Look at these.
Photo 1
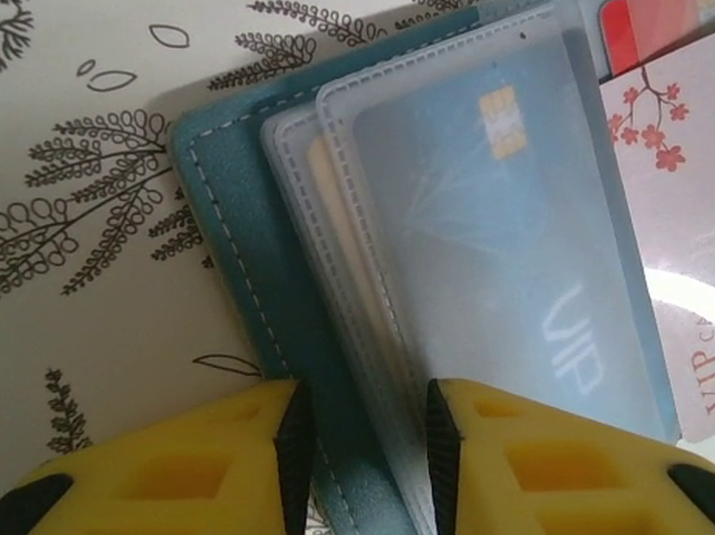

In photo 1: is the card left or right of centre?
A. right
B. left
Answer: A.
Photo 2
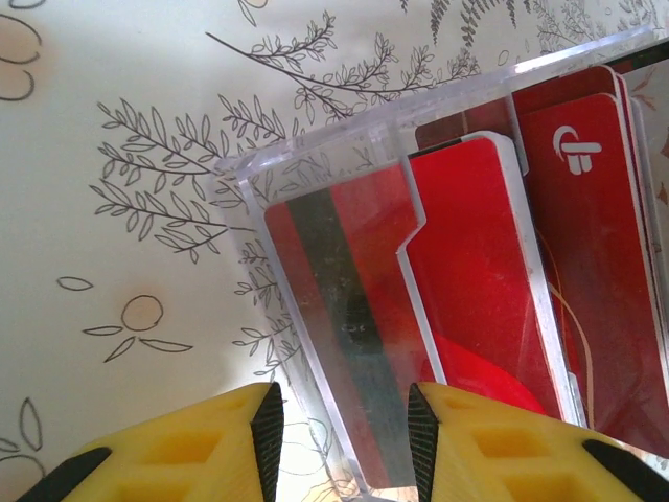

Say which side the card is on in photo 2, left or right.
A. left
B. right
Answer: B.
